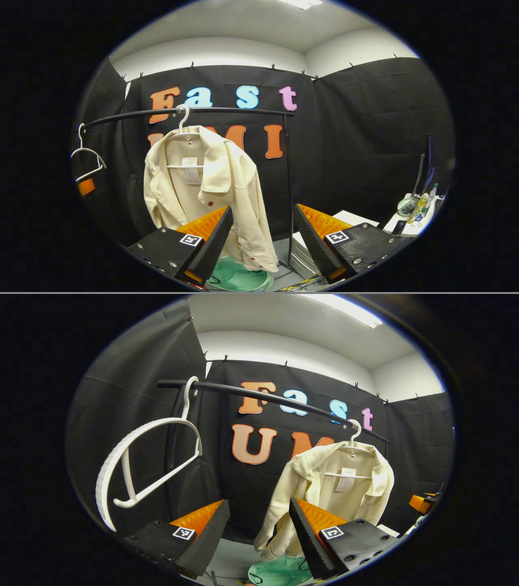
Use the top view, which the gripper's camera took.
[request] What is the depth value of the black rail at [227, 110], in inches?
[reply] It's roughly 15.8 inches from the lens.
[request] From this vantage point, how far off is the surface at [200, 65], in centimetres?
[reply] Looks like 91.2 centimetres.
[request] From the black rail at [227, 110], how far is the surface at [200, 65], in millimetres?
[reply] The distance is about 1050 millimetres.
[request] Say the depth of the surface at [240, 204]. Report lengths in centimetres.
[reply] Around 27.0 centimetres.
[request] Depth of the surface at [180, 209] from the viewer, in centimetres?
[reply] Maybe 31.8 centimetres.
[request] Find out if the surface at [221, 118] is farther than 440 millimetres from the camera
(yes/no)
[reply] yes
